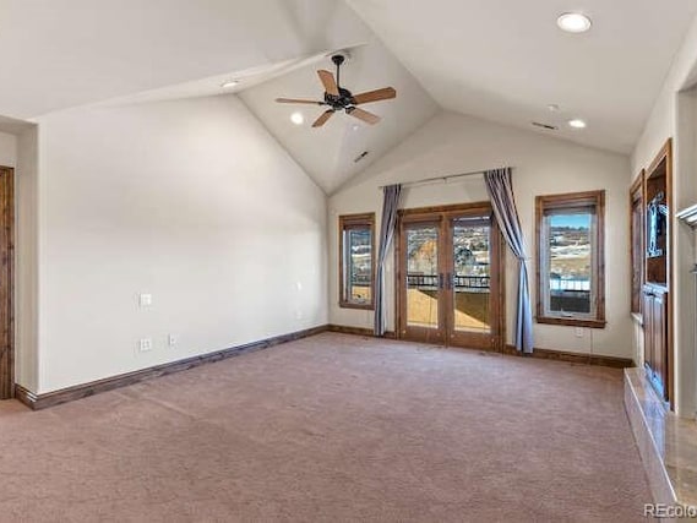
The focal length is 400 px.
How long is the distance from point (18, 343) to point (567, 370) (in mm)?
5952

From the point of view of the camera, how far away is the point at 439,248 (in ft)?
21.0

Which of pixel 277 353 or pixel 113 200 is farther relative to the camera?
pixel 277 353

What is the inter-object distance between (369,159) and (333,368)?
3614 millimetres

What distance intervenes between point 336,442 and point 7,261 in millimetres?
3561

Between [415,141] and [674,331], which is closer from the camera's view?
[674,331]

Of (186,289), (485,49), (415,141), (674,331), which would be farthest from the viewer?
(415,141)

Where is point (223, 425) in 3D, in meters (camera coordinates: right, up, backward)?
(-1.02, -1.34, -3.28)

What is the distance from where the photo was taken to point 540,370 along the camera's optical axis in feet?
16.0

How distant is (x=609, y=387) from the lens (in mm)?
4232

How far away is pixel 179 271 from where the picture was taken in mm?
4898

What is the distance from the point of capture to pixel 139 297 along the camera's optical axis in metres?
4.47

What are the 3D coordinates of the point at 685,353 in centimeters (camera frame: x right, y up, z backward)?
(220, -60, -265)

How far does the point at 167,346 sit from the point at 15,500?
2511 millimetres

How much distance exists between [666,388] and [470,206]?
11.9ft

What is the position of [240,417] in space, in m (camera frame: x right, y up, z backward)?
(-0.93, -1.34, -3.46)

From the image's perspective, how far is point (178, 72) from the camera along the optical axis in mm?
3614

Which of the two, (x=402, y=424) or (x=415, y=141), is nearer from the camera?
(x=402, y=424)

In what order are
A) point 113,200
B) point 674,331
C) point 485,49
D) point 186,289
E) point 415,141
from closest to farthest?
point 674,331, point 485,49, point 113,200, point 186,289, point 415,141

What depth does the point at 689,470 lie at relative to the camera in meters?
2.06

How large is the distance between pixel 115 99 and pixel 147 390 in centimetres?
292

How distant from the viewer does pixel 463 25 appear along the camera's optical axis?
314 centimetres

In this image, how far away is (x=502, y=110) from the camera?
16.5 feet
